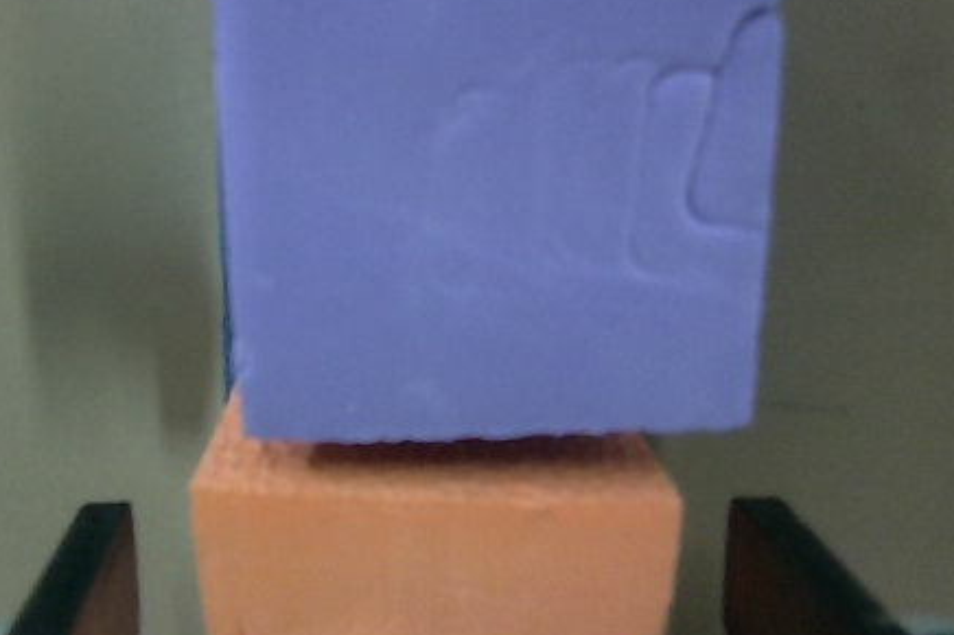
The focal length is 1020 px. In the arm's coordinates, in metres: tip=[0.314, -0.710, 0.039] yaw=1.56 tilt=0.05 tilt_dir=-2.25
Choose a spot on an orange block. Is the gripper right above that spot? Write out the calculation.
Orange block: at (438, 633)
Going straight down, the gripper lands at: (430, 527)
Error right in the image: about 0.001 m
Error up in the image: about 0.001 m
Image right, in the arm's axes = (cos(yaw), sin(yaw)) = (cos(1.56), sin(1.56)) = (0.011, 1.000)
Image up, in the arm's axes = (-sin(yaw), cos(yaw)) = (-1.000, 0.011)
Move = error right * image right + error up * image up = 0.001 * (0.011, 1.000) + 0.001 * (-1.000, 0.011) = (-0.001, 0.001) m
New position = tip + move = (0.314, -0.710) + (-0.001, 0.001) = (0.313, -0.709) m
Distance to move = sqrt((-0.001)^2 + 0.001^2) = 0.001 m
Lined up (within 0.02 m)? 0.001 < 0.02, so yes
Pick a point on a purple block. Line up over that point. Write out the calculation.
Purple block: at (504, 152)
Going straight down, the gripper lands at: (430, 527)
Error right in the image: about 0.007 m
Error up in the image: about 0.060 m
Image right, in the arm's axes = (cos(yaw), sin(yaw)) = (cos(1.56), sin(1.56)) = (0.011, 1.000)
Image up, in the arm's axes = (-sin(yaw), cos(yaw)) = (-1.000, 0.011)
Move = error right * image right + error up * image up = 0.007 * (0.011, 1.000) + 0.060 * (-1.000, 0.011) = (-0.060, 0.008) m
New position = tip + move = (0.314, -0.710) + (-0.060, 0.008) = (0.254, -0.702) m
Distance to move = sqrt((-0.060)^2 + 0.008^2) = 0.061 m
Lined up already (within 0.02 m)? 0.061 >= 0.02, so no
